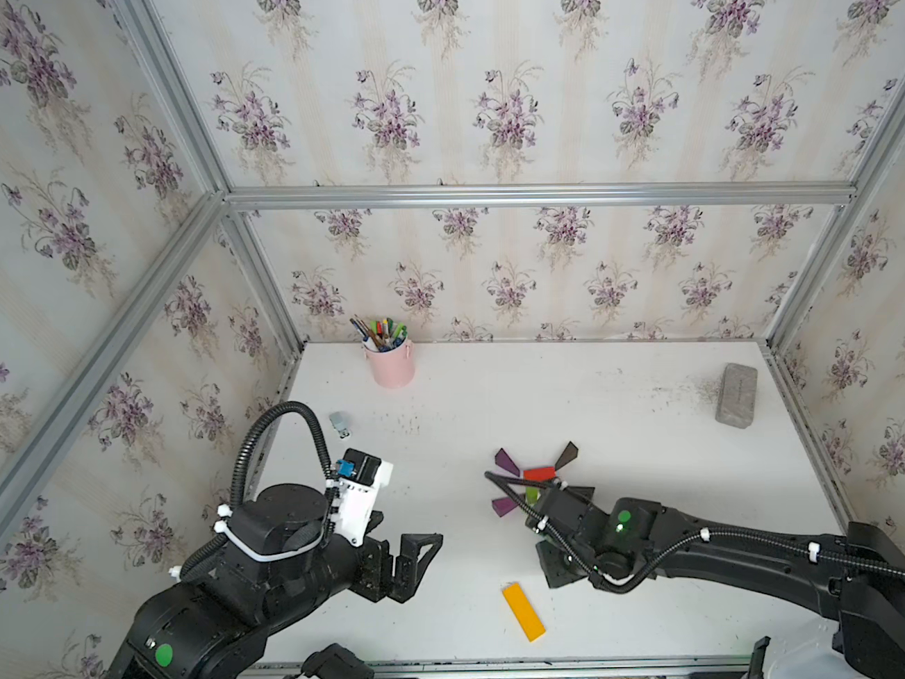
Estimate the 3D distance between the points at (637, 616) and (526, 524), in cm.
33.6
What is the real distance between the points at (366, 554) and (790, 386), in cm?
107.1
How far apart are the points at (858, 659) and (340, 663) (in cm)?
58.8
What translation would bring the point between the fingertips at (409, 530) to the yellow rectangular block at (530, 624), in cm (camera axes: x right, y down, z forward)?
14.8, 20.8, 20.7
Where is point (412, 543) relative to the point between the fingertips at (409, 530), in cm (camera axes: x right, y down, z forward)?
2.5, -1.4, -9.9
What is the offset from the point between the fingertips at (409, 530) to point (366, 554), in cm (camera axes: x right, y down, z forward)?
-2.0, -0.4, -10.2
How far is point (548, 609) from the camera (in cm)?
83.7
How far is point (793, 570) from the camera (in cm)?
45.9
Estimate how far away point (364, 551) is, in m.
0.511
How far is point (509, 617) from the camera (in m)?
0.830
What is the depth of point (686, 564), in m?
0.518
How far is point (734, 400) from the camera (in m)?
1.080
